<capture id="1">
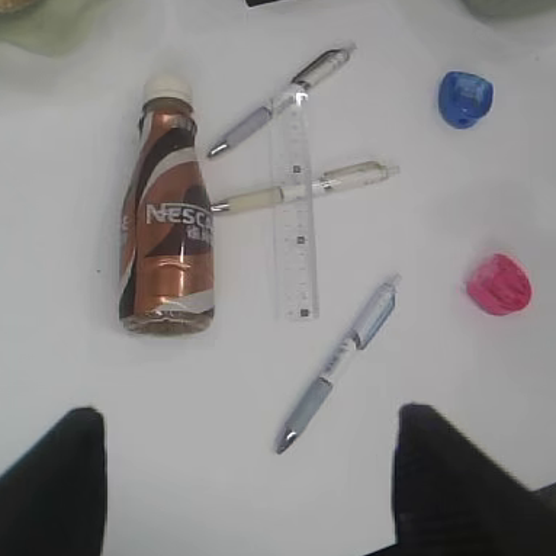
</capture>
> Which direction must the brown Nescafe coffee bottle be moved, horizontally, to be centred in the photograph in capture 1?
Right.
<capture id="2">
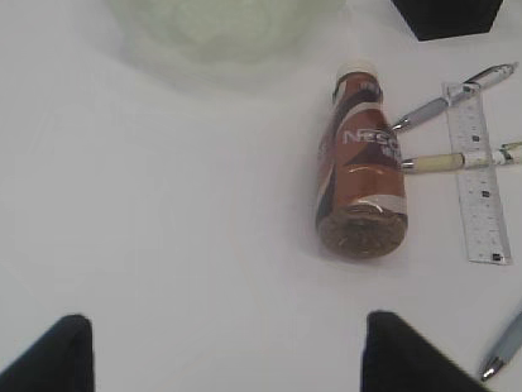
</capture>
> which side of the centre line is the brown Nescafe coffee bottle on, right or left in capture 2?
Right.
